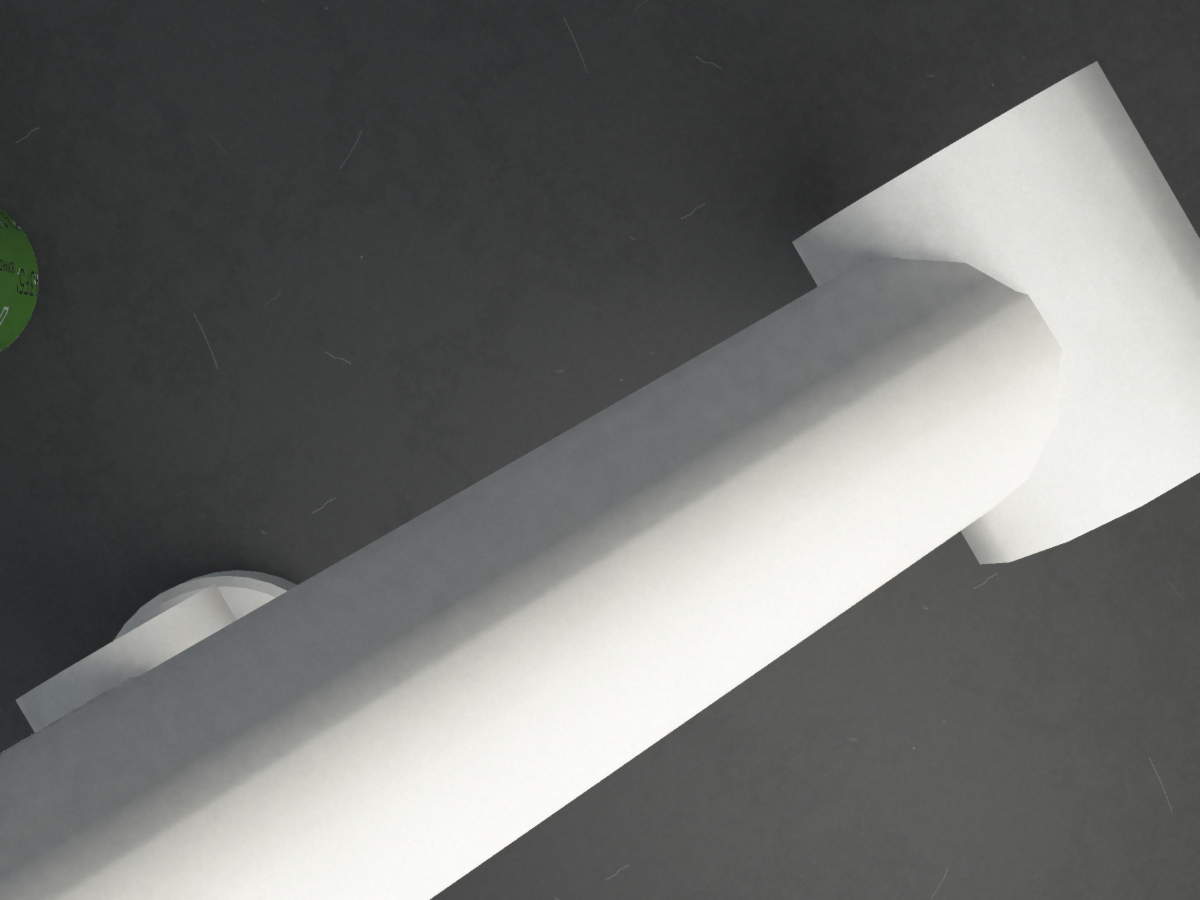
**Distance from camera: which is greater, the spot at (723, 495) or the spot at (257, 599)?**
spot at (257, 599)

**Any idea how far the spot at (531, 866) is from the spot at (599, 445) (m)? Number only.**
0.498

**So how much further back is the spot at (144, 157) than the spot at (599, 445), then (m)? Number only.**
0.455

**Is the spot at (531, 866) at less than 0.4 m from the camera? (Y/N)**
N

